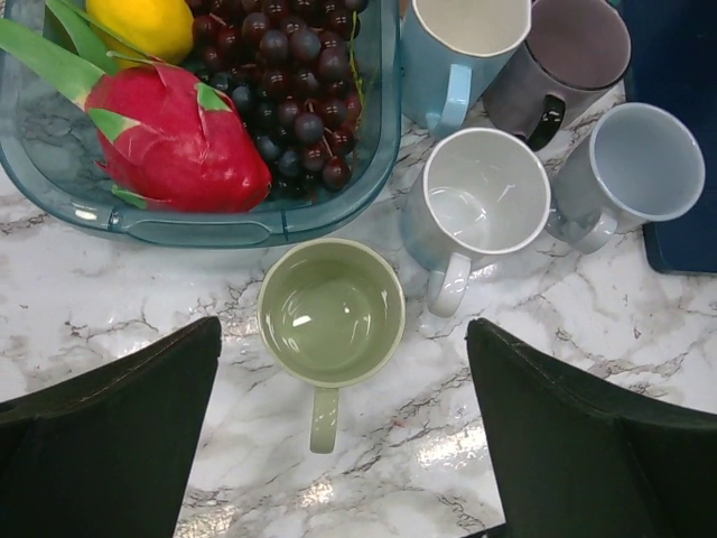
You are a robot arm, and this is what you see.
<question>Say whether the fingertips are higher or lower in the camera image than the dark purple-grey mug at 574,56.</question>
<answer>Lower</answer>
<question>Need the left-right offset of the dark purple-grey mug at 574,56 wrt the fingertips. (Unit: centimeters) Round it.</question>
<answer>19 centimeters right</answer>
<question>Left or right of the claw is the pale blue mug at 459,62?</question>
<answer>Right</answer>
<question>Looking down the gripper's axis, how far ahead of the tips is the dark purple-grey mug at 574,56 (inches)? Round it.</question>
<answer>12 inches</answer>
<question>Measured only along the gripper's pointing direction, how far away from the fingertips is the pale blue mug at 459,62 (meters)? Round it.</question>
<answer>0.21 meters</answer>
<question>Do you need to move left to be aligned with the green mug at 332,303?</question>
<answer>Yes</answer>
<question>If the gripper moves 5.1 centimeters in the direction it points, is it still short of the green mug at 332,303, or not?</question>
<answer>Yes</answer>
